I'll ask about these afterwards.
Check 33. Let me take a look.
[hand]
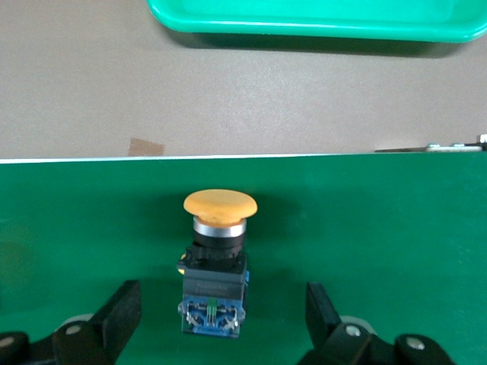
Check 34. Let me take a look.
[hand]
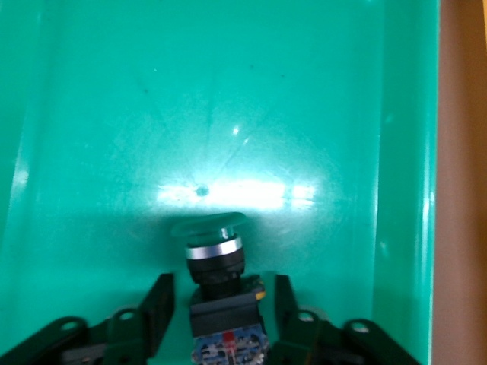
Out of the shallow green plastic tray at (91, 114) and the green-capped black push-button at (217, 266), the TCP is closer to the green-capped black push-button.
